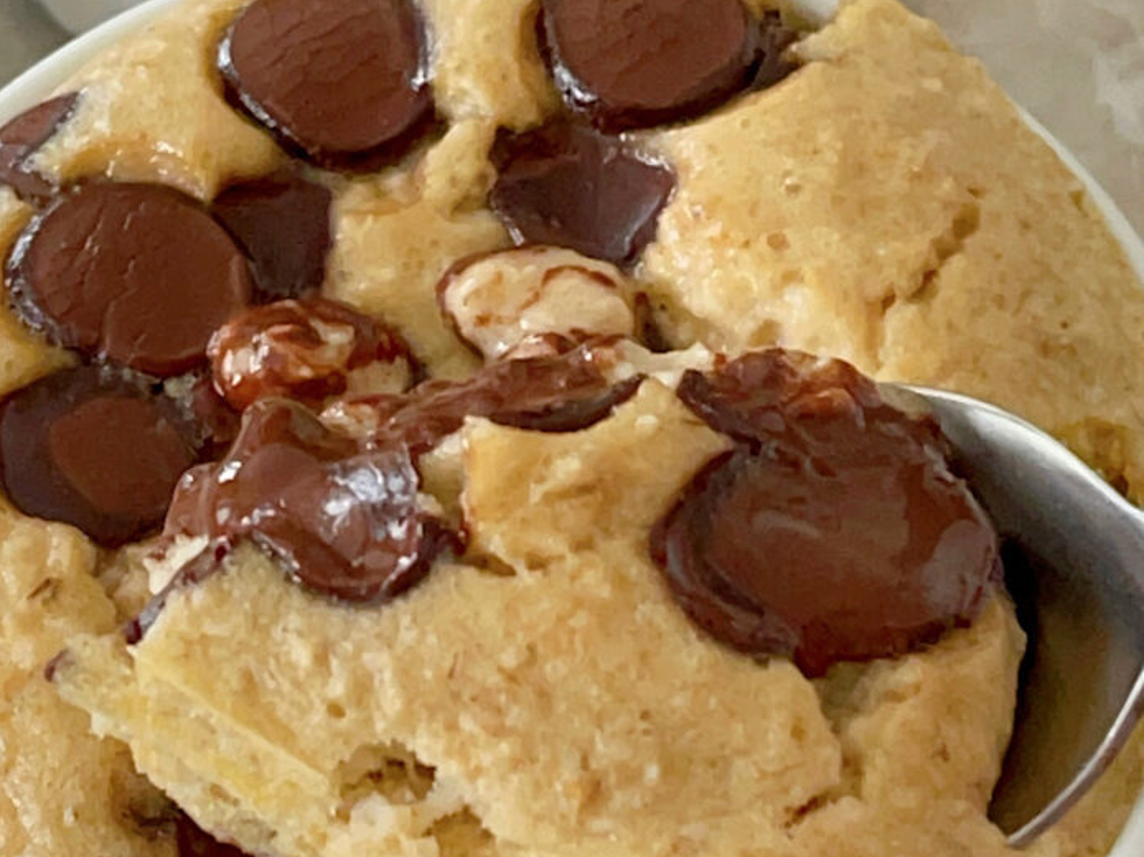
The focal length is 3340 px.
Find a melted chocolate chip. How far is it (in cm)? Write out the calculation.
Pixel: (820, 518)
Edge pixels: (681, 396), (965, 623)
Apparent size = sqrt((965 - 681)^2 + (623 - 396)^2) = 364 px
Real size ≈ 1.9 cm
Depth = focal length * real size / apparent size = 3340 * 1.9 / 364 = 17.4 cm
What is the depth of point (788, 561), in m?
0.17
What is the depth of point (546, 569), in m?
0.17
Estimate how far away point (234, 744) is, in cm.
17.0
